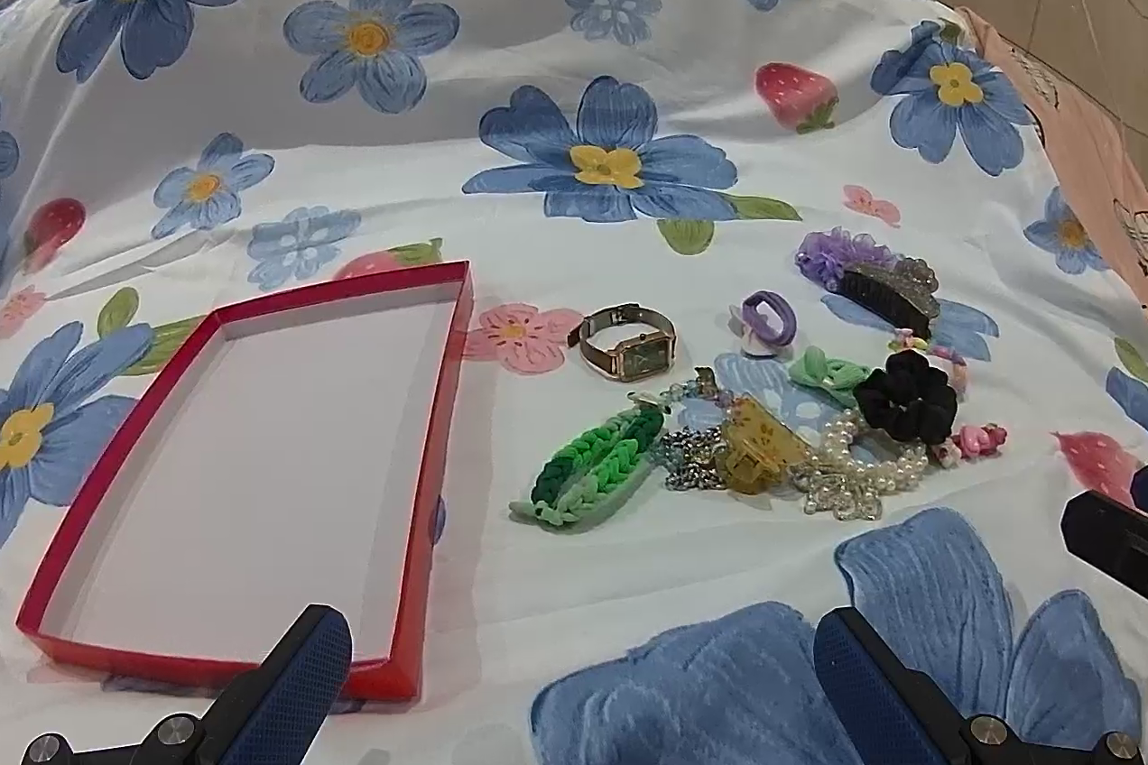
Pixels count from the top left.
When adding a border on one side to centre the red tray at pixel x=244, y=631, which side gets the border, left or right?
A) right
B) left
B
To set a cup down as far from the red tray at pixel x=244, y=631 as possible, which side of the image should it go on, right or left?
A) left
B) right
B
